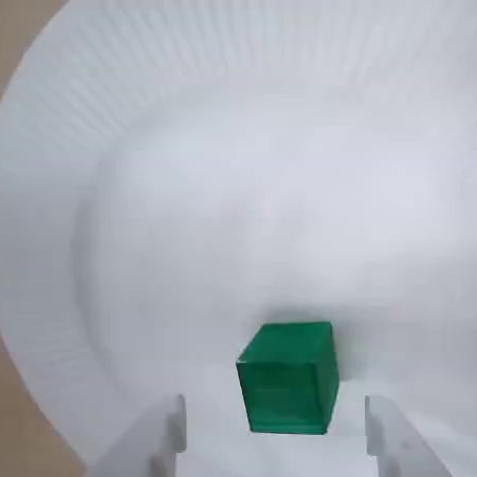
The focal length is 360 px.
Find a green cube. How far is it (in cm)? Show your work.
Pixel: (286, 378)
Endpoints: (287, 323), (287, 433)
Apparent size = 433 - 323 = 110 px
Physical size: about 3.9 cm
Depth = focal length * physical size / apparent size = 360 * 3.9 / 110 = 12.8 cm
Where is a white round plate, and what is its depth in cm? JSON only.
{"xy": [305, 157], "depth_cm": 12.7}
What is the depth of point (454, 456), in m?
0.132
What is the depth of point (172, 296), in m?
0.152
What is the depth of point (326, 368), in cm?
12.7
